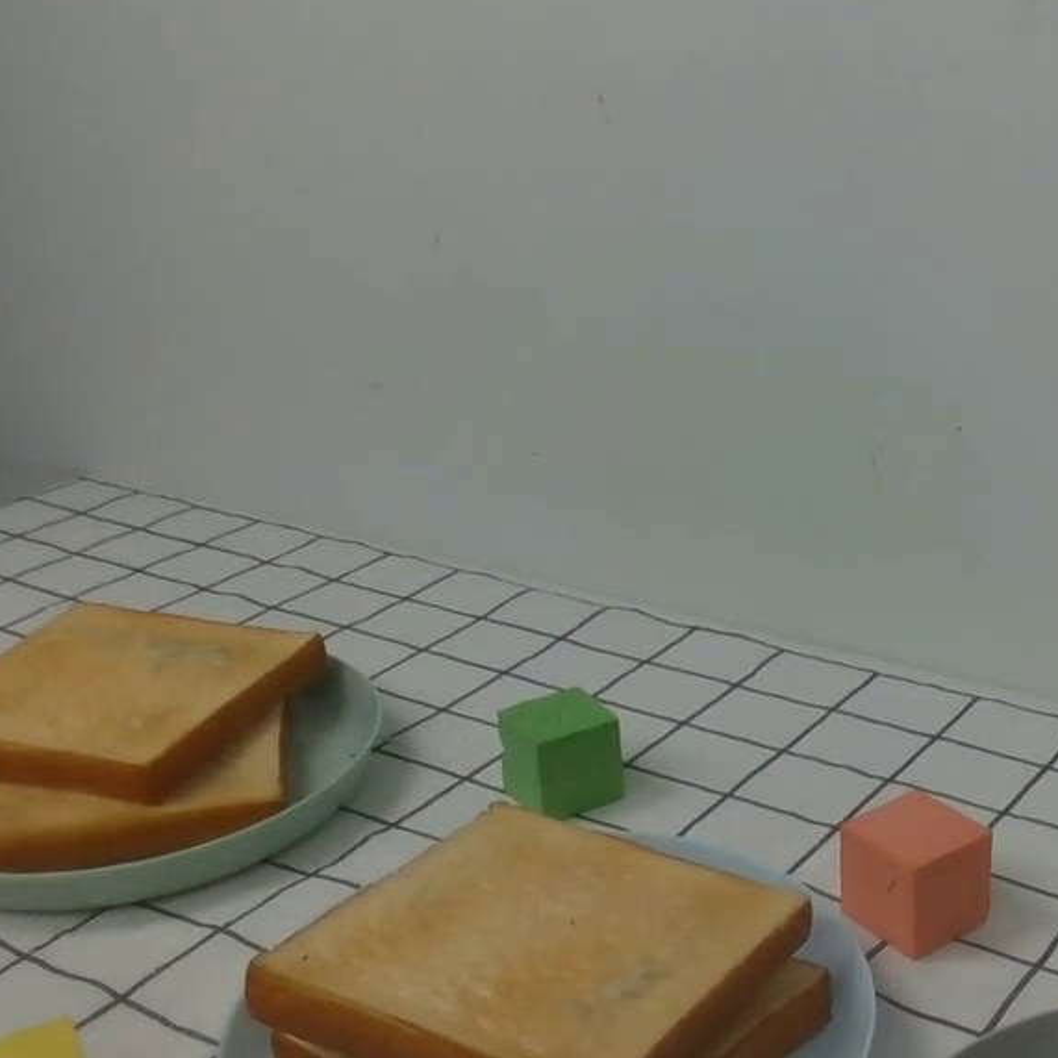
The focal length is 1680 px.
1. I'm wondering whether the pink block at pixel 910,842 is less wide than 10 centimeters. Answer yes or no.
Yes
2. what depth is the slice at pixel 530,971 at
46.2 centimeters
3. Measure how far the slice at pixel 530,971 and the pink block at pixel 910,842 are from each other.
13.7 centimeters
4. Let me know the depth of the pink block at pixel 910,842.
53.8 centimeters
